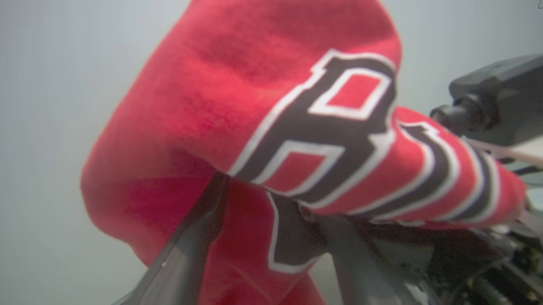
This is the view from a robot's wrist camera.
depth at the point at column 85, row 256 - 520 mm
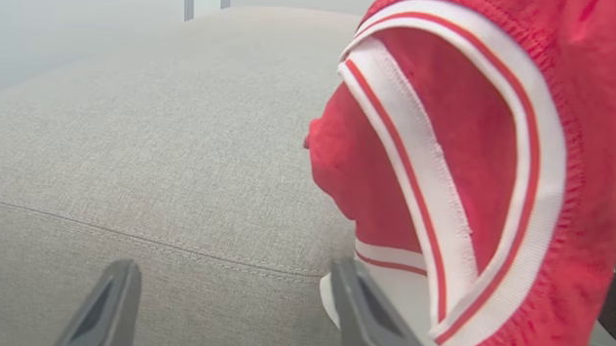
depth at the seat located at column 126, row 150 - 409 mm
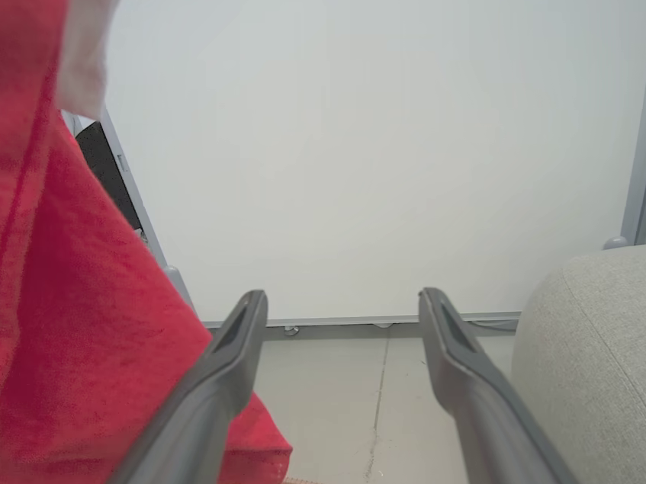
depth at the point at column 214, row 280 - 870 mm
